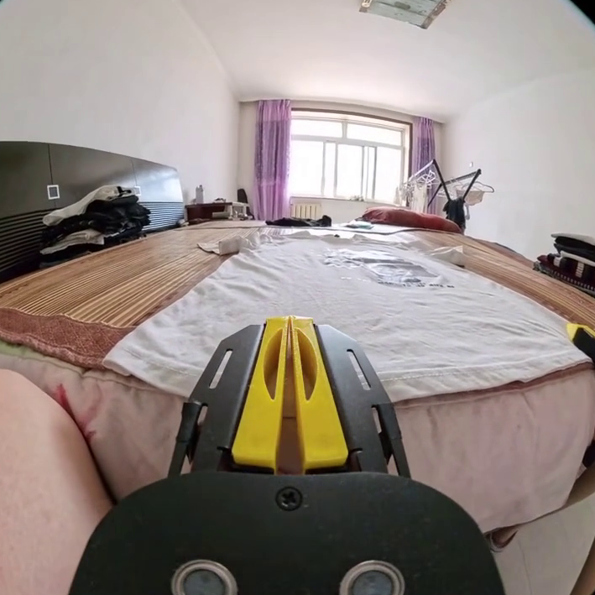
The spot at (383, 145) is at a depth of 3.801 metres.
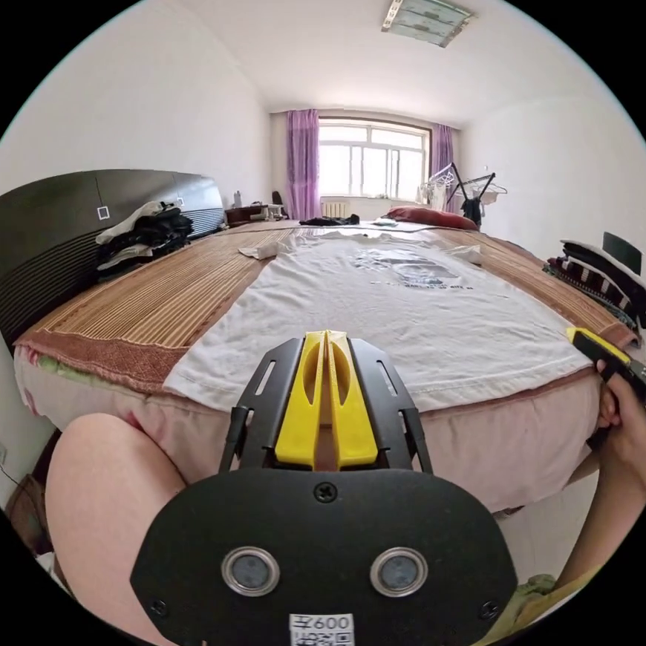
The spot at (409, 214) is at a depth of 1.477 metres.
